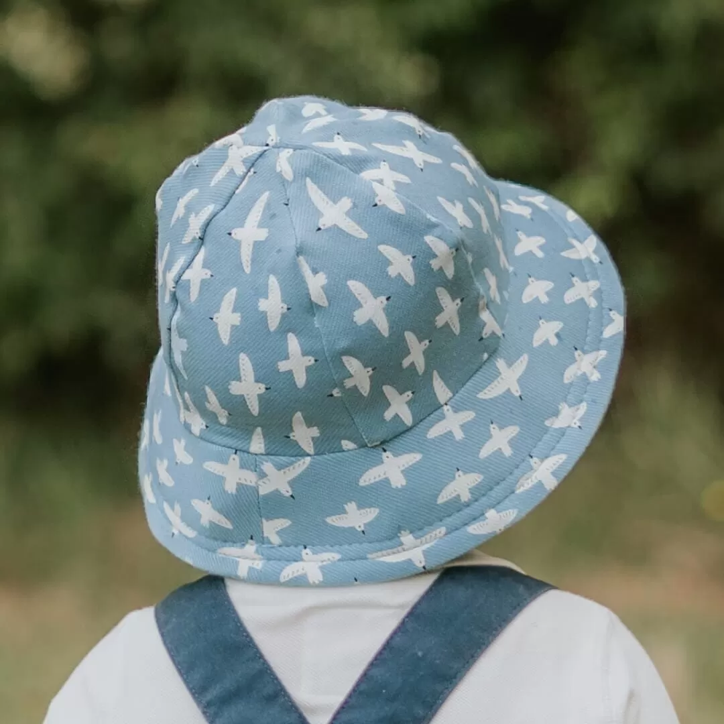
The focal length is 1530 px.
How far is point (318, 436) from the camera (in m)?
0.726
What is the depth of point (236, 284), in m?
0.710
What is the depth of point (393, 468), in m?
0.729
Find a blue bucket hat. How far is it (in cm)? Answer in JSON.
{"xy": [363, 350], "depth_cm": 70.6}
